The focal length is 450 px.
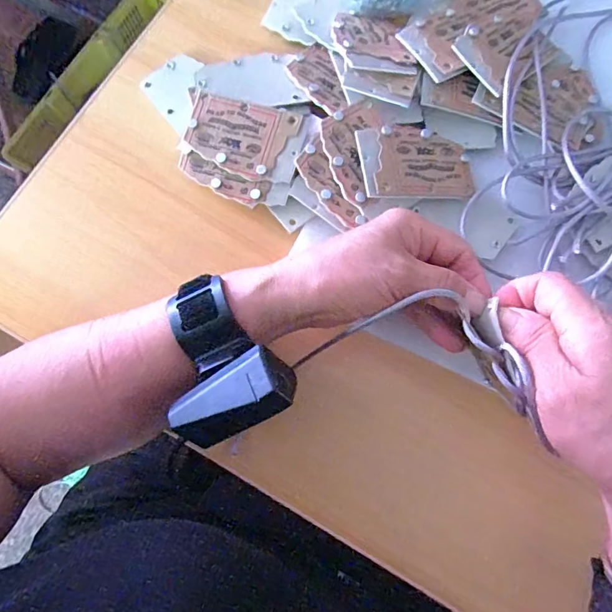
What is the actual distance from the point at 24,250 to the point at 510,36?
0.398 metres

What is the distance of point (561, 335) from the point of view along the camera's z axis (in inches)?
8.77

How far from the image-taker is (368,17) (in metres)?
0.359

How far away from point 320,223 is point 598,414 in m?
0.202

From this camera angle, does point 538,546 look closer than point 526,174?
Yes

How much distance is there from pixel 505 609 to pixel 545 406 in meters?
0.156

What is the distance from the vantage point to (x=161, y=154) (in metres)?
0.343

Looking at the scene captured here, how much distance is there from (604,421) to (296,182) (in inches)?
9.07

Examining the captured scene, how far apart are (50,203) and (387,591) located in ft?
1.214

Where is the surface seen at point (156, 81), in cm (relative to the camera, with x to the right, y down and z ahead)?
(-11.8, -17.8, 35.3)

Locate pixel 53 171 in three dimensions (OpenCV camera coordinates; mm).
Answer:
(-191, -102, 338)

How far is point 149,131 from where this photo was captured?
1.131 feet

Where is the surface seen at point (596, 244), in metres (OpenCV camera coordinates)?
(0.204, -0.043, 0.314)

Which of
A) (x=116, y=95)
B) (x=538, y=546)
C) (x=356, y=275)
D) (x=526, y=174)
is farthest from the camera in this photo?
(x=116, y=95)

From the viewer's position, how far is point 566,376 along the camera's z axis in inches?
8.48

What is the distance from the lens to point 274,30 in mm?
367

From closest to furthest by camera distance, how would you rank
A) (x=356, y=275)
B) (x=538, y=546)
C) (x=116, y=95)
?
(x=356, y=275) < (x=538, y=546) < (x=116, y=95)

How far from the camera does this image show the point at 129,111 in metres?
0.350

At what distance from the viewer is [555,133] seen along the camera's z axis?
12.69 inches

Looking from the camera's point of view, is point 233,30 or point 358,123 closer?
point 358,123

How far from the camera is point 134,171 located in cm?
33.9

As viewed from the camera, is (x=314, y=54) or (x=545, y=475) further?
(x=314, y=54)

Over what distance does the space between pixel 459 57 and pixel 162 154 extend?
231 millimetres
